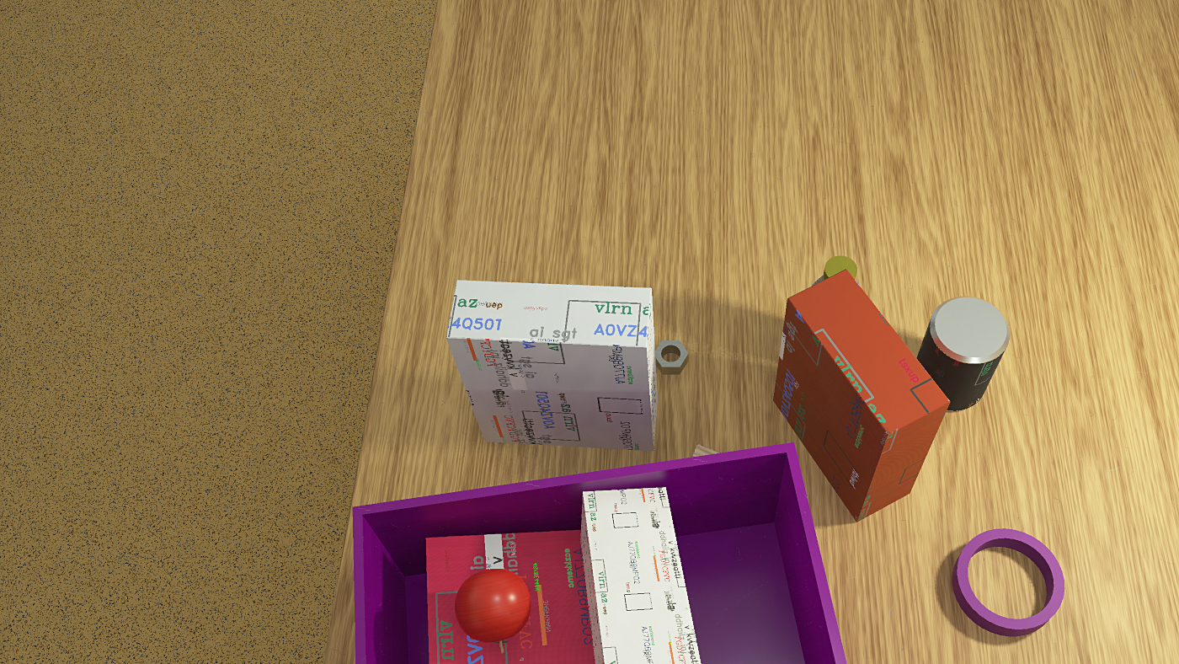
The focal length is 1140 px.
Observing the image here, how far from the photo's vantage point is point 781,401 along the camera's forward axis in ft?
3.779

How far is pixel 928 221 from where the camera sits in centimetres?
127.2

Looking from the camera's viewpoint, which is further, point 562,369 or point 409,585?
point 409,585

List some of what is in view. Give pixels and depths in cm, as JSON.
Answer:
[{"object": "box", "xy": [557, 362], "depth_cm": 101.0}]

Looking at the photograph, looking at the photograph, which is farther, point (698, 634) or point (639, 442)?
point (639, 442)

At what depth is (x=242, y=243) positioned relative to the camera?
249.9 centimetres

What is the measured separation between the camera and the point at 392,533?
1010 mm

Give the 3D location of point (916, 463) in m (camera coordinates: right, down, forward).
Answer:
(0.299, 0.121, 1.041)

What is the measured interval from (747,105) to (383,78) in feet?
5.041

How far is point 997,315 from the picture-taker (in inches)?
42.57

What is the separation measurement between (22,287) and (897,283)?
2010 mm

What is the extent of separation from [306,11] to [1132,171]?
7.011 feet

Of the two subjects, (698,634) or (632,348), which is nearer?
(632,348)

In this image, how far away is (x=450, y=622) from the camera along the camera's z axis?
957 millimetres

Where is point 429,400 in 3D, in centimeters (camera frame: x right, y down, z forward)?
(-17.0, 7.3, 120.7)

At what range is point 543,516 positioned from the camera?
1.019 meters

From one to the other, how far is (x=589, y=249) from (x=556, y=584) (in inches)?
17.09

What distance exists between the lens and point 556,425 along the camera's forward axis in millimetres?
1126
